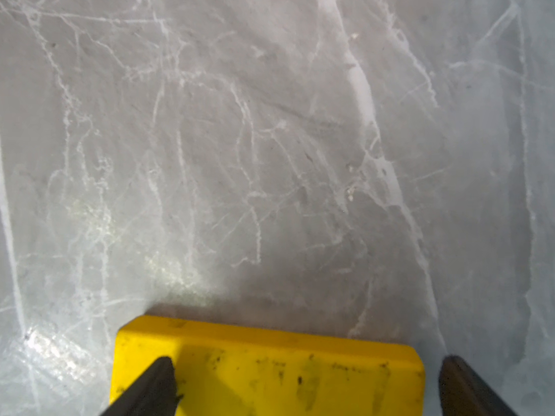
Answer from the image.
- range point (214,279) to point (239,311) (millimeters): 13
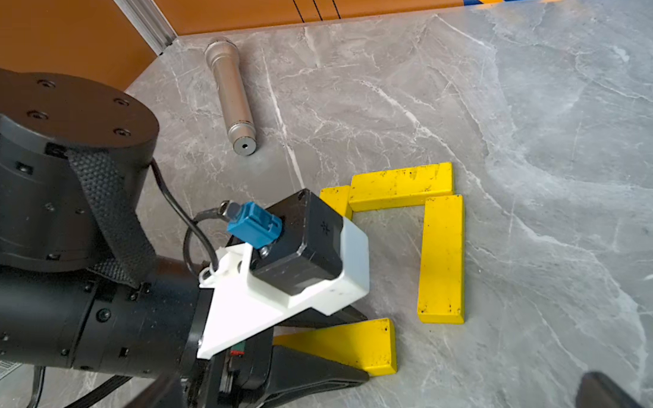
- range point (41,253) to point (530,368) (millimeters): 251
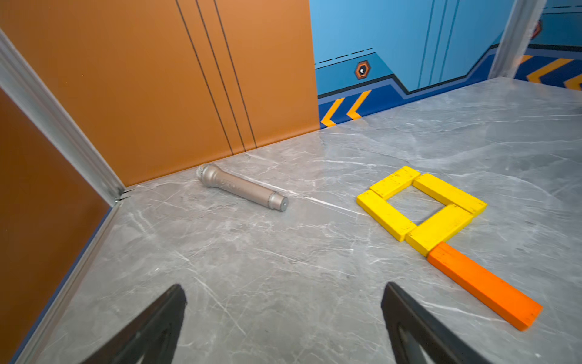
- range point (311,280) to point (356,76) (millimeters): 520
